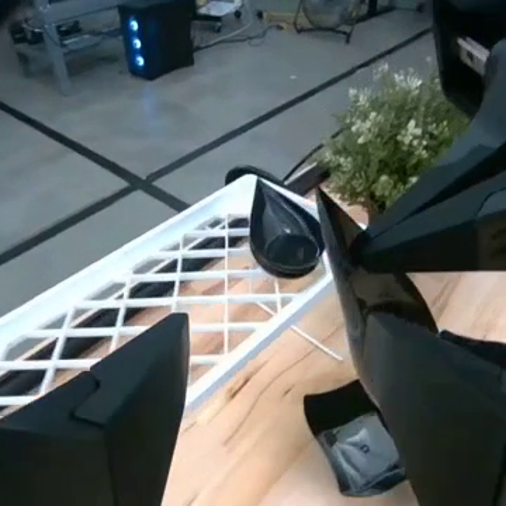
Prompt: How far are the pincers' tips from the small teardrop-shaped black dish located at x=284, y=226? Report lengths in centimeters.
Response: I estimate 20.4cm.

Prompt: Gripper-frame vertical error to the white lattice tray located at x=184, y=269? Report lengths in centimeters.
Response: It's 6.3cm down in the gripper's frame.

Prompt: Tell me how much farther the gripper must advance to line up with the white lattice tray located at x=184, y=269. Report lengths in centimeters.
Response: Roughly 20.6cm ahead of the tips.

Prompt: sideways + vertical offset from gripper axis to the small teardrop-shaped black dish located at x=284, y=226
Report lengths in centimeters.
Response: You'd move 2.0cm to the right and 3.0cm down.

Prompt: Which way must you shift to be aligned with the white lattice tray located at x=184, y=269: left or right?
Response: Pretty sure it's left.

